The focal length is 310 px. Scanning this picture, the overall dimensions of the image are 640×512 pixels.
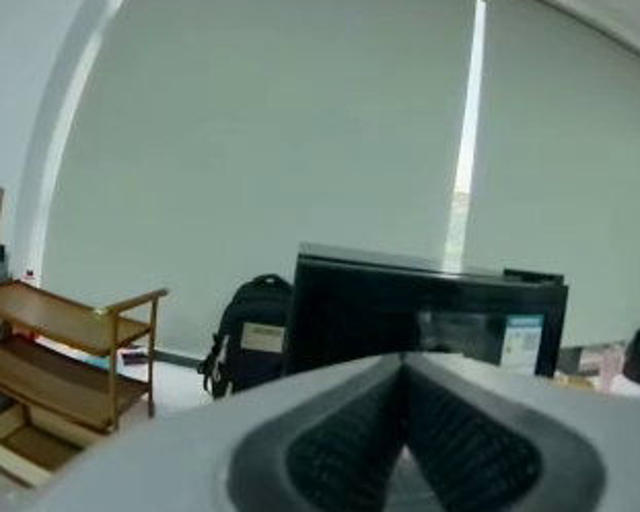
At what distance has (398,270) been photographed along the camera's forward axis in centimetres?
35.3

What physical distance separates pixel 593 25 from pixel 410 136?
4.929 feet

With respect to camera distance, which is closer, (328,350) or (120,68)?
(328,350)

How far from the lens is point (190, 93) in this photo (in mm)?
1153

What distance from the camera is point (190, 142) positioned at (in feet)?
3.849

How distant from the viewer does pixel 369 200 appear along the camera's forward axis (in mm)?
1214

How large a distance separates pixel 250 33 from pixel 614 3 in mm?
2051

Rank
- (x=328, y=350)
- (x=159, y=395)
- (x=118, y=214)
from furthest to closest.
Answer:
(x=118, y=214)
(x=159, y=395)
(x=328, y=350)

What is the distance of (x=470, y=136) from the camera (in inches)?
46.51

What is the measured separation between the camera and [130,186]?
3.884 ft

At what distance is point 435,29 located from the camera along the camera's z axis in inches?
44.46

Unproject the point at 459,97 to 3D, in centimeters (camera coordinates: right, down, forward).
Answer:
(60.5, -70.3, 116.7)

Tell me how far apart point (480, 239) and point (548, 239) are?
383 millimetres

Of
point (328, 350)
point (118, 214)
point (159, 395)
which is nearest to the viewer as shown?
point (328, 350)

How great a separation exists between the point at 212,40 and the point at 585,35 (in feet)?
6.643

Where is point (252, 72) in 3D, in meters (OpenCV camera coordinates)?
(-0.305, -0.731, 1.150)

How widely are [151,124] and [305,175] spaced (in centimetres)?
67.1

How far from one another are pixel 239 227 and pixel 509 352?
41.06 inches

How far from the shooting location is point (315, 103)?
1.168 m

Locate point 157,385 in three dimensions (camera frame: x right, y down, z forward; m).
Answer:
(-0.618, 0.492, 1.139)

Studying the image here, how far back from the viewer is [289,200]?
120.6 centimetres

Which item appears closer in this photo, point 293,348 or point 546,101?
point 293,348

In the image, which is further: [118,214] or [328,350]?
[118,214]
